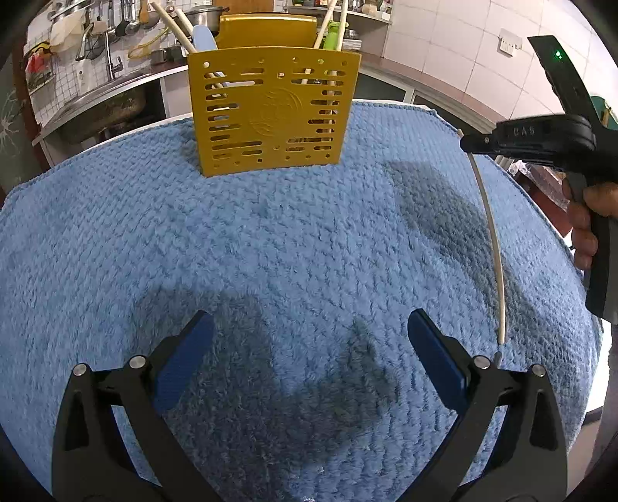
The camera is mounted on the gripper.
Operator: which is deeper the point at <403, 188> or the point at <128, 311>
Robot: point at <403, 188>
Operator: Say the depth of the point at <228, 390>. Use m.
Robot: 0.115
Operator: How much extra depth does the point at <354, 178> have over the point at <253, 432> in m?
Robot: 0.144
